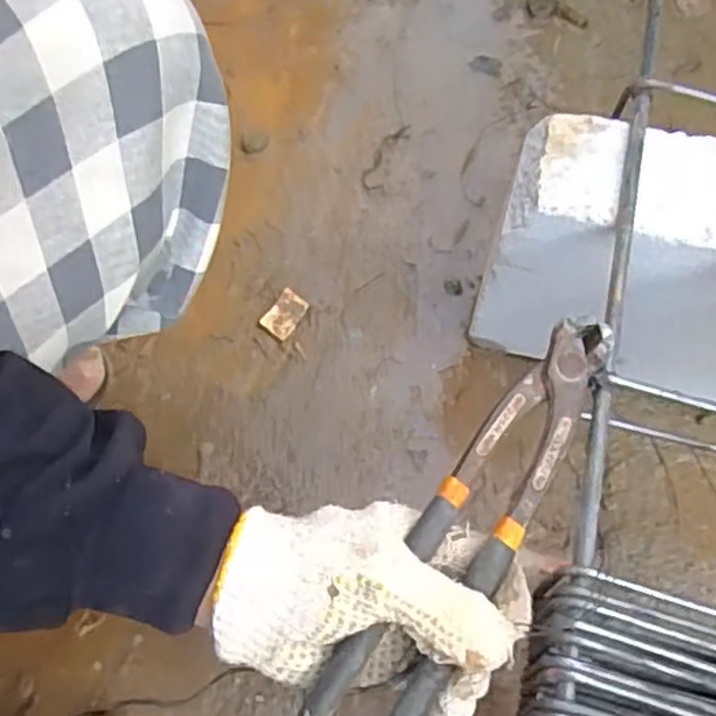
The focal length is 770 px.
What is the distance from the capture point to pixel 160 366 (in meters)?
0.601

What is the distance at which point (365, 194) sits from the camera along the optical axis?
0.679 metres

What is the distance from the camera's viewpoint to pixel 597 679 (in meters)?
0.324

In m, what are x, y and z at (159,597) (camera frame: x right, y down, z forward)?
(-0.081, 0.097, 0.310)

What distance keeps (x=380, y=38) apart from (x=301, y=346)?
0.359 metres

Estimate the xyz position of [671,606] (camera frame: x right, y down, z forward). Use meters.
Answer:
(0.133, 0.106, 0.334)

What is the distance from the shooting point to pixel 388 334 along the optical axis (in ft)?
2.021

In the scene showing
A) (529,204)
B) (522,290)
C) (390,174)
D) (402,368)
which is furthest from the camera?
(390,174)

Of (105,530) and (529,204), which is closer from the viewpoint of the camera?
(105,530)

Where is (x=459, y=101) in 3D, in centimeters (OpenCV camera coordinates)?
(9.6, -24.3, 72.9)

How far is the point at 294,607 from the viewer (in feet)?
1.003

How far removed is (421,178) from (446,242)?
0.070 meters

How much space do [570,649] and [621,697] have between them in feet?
0.085

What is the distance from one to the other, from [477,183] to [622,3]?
0.933 ft

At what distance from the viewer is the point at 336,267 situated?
64.2 cm

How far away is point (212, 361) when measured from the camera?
604mm

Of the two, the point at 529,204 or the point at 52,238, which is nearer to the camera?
the point at 52,238

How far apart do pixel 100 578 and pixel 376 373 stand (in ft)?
1.087

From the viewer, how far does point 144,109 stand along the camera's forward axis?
31.3cm

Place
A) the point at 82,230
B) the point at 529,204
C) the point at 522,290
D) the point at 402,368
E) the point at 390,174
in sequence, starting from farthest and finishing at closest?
the point at 390,174 → the point at 402,368 → the point at 522,290 → the point at 529,204 → the point at 82,230

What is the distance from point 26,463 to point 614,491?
15.91 inches

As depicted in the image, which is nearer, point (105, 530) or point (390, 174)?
point (105, 530)

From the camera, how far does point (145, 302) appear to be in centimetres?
38.5
